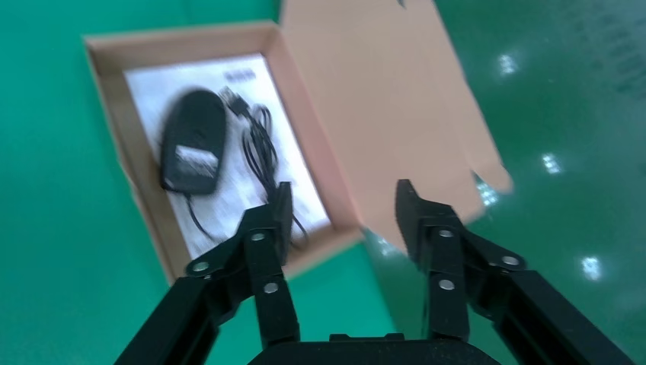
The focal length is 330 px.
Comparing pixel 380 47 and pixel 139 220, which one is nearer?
pixel 139 220

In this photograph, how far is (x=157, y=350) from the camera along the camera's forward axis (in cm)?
7.4

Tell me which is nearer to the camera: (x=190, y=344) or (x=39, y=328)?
(x=190, y=344)

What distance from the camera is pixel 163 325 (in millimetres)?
80

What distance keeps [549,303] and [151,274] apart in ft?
0.96

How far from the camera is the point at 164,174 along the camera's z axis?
0.985 ft

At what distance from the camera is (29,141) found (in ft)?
0.88

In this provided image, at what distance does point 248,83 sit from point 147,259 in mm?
209

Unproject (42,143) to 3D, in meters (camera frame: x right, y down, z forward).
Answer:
(-0.235, -0.036, 0.273)

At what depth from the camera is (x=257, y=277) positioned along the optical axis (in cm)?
9.6

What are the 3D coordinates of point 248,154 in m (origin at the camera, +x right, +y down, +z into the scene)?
(-0.080, -0.033, 0.350)

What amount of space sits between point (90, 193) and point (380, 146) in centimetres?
27.5

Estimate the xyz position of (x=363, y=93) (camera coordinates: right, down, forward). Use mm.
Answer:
(42, -100, 361)

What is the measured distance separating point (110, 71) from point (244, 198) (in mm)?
170

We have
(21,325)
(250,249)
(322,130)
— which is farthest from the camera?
(322,130)

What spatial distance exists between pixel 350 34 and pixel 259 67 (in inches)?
4.30

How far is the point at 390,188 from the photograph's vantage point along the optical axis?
13.84 inches

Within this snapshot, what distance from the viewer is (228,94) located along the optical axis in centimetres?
35.4

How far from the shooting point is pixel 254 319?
1.037ft

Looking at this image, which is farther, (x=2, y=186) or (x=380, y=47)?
(x=380, y=47)

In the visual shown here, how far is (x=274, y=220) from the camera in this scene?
0.412ft

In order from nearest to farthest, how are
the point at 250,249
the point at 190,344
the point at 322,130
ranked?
the point at 190,344 < the point at 250,249 < the point at 322,130

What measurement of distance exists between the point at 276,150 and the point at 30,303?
242 mm
